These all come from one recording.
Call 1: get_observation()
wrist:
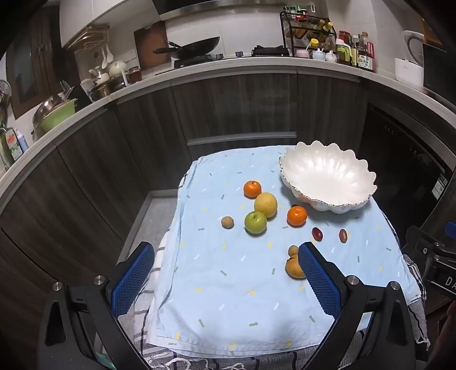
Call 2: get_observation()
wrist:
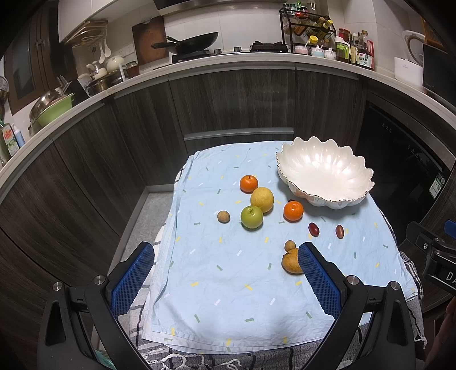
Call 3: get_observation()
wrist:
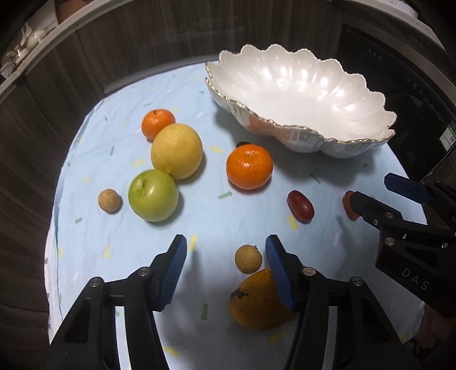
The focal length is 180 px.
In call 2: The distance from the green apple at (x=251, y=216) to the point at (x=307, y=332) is 256 mm.
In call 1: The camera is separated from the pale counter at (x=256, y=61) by 582 mm.
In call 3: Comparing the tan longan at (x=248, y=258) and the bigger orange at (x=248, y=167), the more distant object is the bigger orange.
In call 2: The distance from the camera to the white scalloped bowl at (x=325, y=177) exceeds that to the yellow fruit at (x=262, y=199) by 80 mm.
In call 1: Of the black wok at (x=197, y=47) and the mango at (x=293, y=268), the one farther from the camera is the black wok.
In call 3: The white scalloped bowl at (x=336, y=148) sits 137 mm from the camera.
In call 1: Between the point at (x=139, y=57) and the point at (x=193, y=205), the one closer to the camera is the point at (x=193, y=205).
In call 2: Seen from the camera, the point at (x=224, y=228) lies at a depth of 384 mm.
